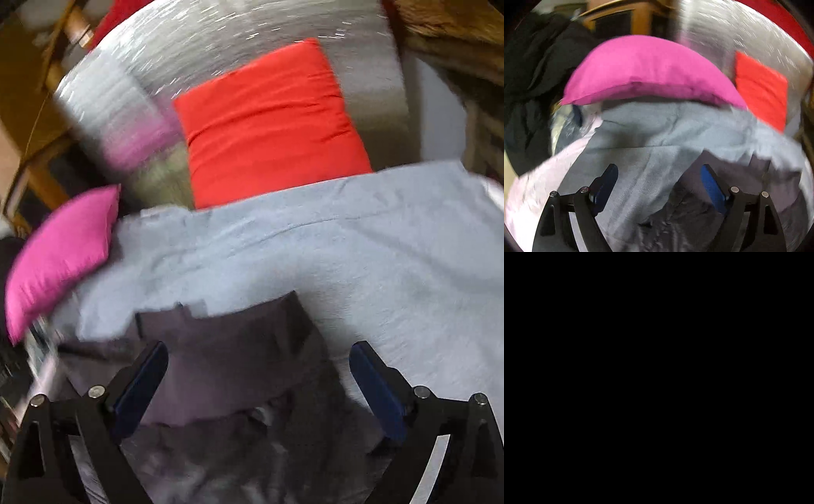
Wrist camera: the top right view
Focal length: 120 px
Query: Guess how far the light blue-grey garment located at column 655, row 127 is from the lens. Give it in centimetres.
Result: About 29.4cm.
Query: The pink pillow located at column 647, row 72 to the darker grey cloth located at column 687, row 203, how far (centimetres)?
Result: About 23.4cm.
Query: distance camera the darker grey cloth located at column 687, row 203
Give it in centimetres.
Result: About 18.0cm.
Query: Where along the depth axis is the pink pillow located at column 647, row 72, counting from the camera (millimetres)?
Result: About 172mm.
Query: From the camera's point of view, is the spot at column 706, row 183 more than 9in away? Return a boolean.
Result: False
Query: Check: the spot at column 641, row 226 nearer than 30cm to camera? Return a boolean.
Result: True
